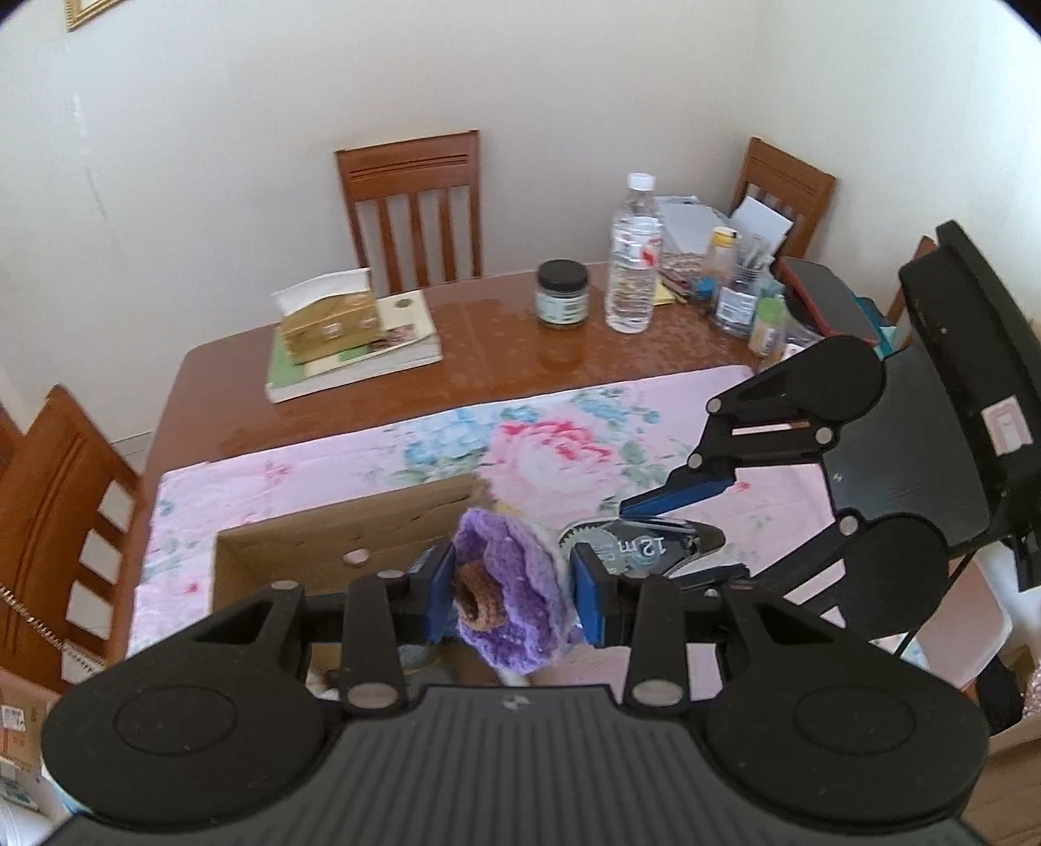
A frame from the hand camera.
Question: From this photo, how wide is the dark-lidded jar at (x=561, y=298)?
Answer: It's about 7.0 cm across.

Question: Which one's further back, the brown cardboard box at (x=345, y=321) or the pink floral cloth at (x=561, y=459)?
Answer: The brown cardboard box is further away.

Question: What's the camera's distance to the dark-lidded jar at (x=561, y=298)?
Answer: Around 62.5 cm.

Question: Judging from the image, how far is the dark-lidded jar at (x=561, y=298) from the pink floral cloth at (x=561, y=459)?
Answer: Roughly 24.2 cm.

